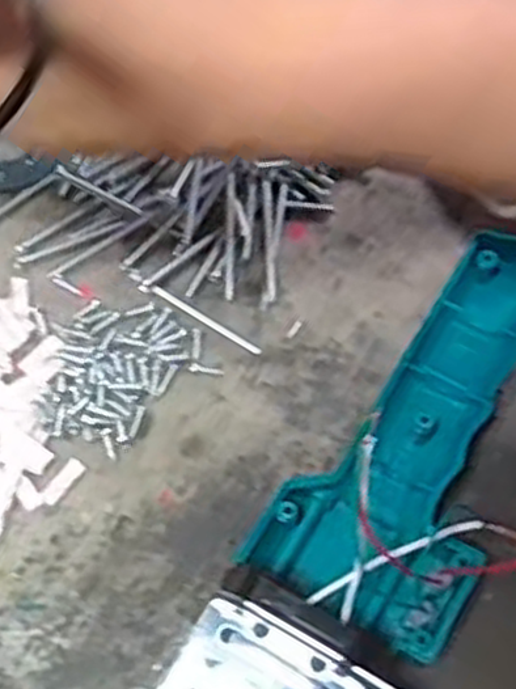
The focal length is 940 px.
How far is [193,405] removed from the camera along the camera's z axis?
36.7 cm

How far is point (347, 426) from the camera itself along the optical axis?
0.372m

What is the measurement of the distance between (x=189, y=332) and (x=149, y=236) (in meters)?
0.047

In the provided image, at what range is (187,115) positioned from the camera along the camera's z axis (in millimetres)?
246

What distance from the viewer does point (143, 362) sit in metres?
0.369

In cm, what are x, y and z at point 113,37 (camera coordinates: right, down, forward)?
(-3.5, -7.3, 22.4)

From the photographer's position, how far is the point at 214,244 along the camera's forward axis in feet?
1.288

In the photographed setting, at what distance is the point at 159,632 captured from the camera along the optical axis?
1.068 ft

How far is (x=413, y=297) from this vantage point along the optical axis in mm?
403

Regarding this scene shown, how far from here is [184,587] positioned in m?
0.336

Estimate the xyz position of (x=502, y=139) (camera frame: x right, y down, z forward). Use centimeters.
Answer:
(6.5, -5.6, 27.4)

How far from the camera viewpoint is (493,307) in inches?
14.38

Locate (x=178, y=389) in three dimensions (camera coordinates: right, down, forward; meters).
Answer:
(-0.032, 0.018, 0.368)

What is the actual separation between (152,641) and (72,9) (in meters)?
0.211

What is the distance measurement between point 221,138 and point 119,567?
165mm

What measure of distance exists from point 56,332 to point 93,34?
0.173 m
